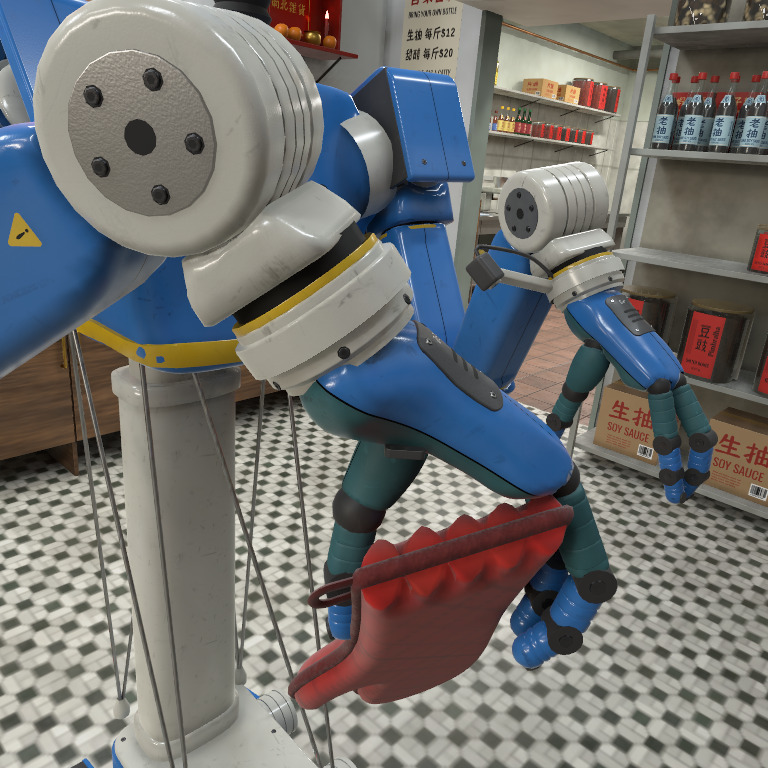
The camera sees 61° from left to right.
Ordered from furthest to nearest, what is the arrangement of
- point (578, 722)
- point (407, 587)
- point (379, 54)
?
point (379, 54)
point (578, 722)
point (407, 587)

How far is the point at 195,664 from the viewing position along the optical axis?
105.5 cm

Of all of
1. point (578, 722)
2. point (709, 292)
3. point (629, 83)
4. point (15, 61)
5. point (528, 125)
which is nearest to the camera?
point (15, 61)

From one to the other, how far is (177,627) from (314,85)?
0.969 metres

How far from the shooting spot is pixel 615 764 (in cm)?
153.5

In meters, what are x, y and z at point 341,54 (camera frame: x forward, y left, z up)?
(3.325, 0.218, 1.689)

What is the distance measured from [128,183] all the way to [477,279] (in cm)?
37.0

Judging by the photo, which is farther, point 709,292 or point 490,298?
point 709,292

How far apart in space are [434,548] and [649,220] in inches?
123.54

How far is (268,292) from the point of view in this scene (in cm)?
19.9

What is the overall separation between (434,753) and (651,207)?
2.489 meters

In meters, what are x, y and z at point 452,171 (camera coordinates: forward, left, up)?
(0.789, -0.083, 0.258)

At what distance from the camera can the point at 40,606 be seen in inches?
74.42

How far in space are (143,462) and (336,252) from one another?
784 mm

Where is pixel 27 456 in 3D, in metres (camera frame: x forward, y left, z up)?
(2.743, 1.507, -0.306)

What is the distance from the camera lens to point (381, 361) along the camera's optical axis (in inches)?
8.29

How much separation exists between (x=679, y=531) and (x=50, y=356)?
2.504m

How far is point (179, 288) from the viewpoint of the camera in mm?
650

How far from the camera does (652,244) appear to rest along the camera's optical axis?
301.4 centimetres

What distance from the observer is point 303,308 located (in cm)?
19.6

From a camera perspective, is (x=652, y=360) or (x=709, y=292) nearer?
(x=652, y=360)

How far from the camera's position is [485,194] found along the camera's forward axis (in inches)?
257.52

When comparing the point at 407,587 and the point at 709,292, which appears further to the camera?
the point at 709,292
